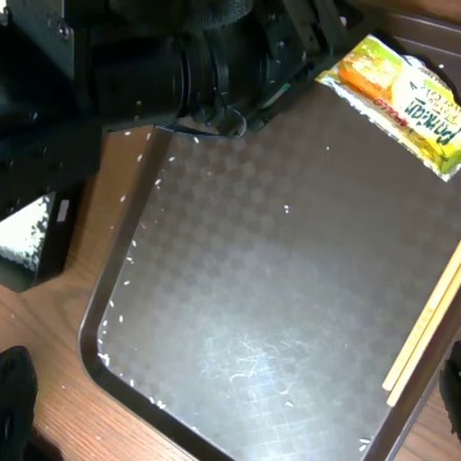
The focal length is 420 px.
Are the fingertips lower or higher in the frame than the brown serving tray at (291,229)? lower
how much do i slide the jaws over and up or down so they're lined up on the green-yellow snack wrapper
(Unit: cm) right: 12.3 cm / up: 3.6 cm
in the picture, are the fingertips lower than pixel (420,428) no
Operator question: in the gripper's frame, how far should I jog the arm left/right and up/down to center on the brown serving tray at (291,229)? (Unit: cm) right: 4.9 cm / down: 7.6 cm
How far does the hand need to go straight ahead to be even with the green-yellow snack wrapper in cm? 25.7 cm
